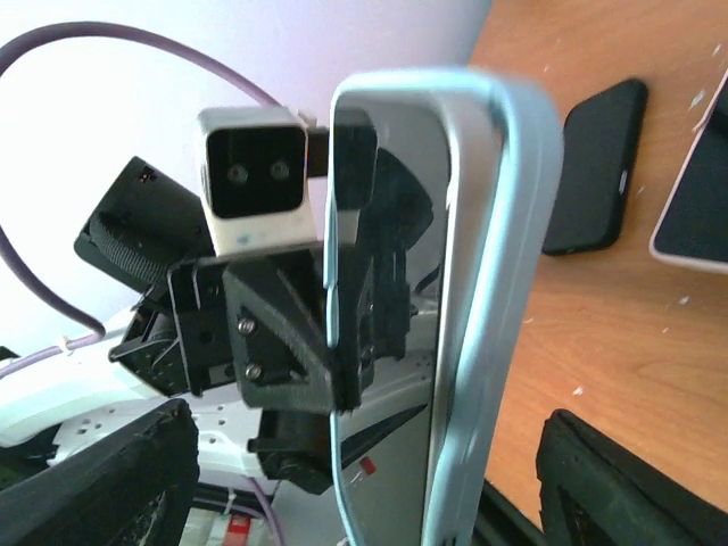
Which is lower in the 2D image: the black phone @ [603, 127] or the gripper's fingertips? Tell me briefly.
In the 2D image, the gripper's fingertips appear lower than the black phone @ [603, 127].
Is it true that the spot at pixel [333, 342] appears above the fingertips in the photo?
Yes.
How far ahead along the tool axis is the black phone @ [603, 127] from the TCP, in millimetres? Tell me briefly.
The black phone @ [603, 127]: 314 millimeters.
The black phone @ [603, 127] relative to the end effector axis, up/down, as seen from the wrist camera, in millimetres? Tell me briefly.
8 millimeters up.
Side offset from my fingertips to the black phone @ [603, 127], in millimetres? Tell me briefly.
For the black phone @ [603, 127]: 194 millimeters right.
